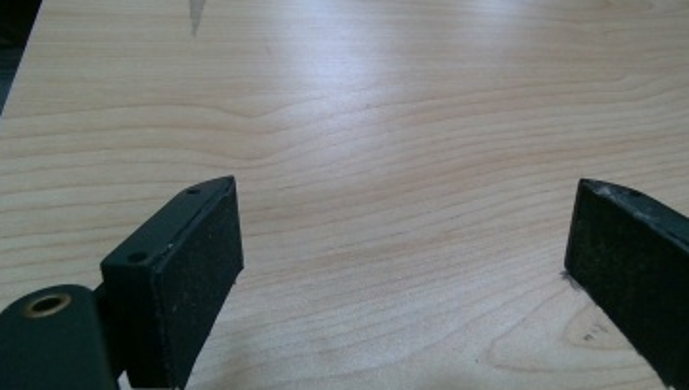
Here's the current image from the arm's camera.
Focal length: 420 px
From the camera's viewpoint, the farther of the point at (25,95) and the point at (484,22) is the point at (484,22).
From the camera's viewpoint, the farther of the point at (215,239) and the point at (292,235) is the point at (292,235).
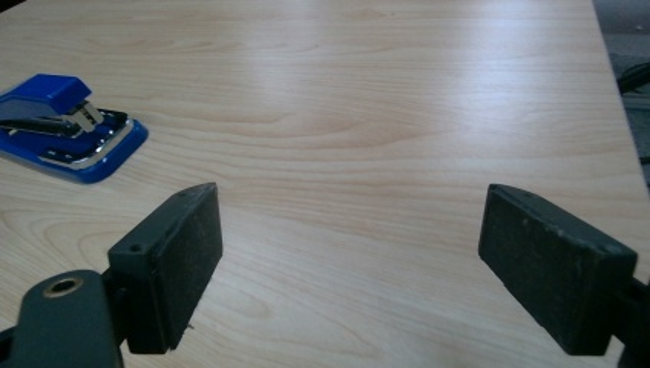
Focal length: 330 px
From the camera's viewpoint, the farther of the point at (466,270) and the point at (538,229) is the point at (466,270).
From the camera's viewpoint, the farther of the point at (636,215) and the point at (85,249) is the point at (85,249).
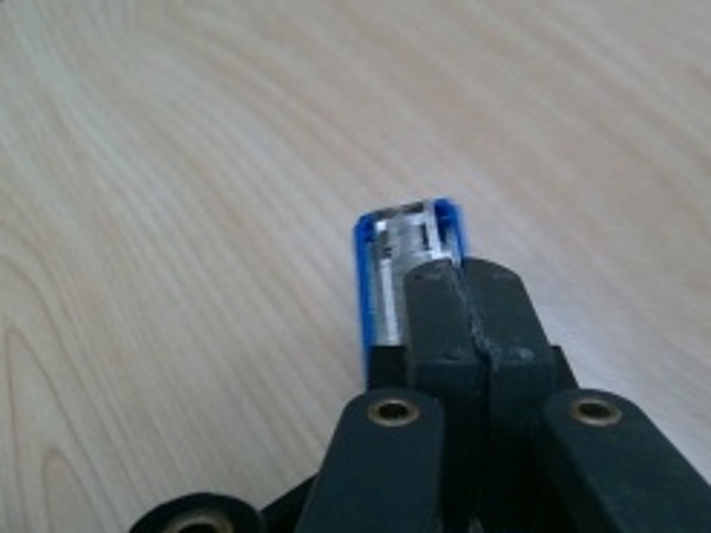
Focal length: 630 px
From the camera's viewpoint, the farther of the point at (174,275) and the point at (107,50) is the point at (107,50).
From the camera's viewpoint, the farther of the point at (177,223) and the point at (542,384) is the point at (177,223).
